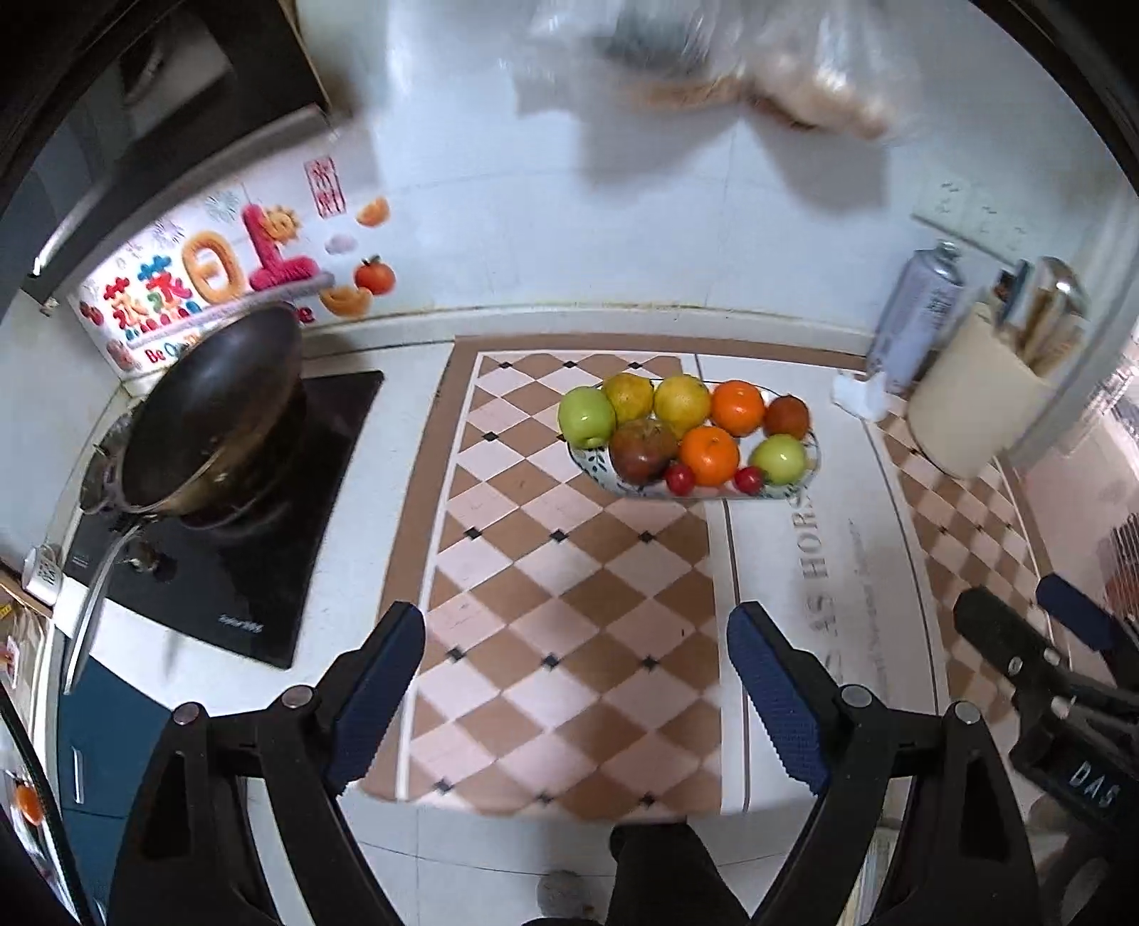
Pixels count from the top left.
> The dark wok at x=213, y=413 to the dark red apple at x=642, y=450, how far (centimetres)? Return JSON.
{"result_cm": 54.1}
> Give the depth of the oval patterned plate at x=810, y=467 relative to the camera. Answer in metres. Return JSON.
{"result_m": 0.412}
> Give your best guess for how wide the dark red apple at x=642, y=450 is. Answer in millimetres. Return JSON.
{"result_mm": 57}
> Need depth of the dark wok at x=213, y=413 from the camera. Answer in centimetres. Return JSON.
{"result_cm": 42.4}
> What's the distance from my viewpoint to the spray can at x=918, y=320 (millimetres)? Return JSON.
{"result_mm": 404}
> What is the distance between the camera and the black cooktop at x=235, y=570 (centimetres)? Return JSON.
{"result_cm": 38.1}
